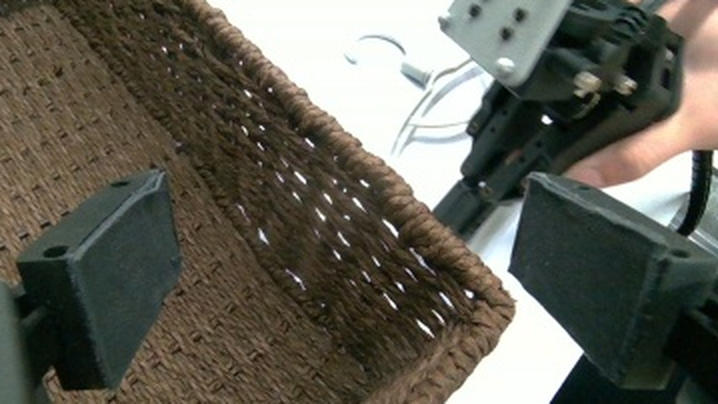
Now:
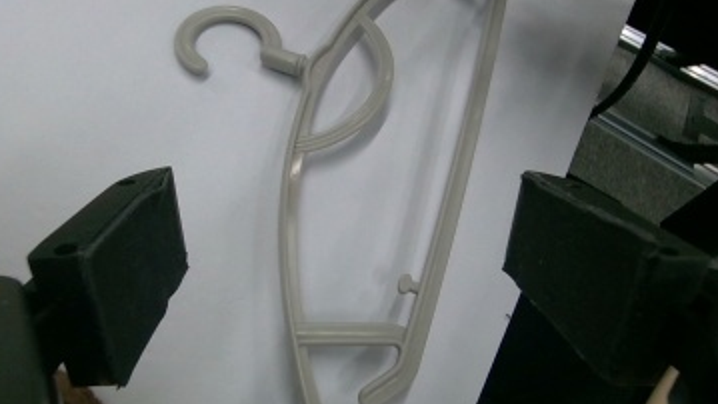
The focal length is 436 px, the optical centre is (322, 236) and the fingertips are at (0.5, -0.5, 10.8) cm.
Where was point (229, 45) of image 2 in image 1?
[375, 47]
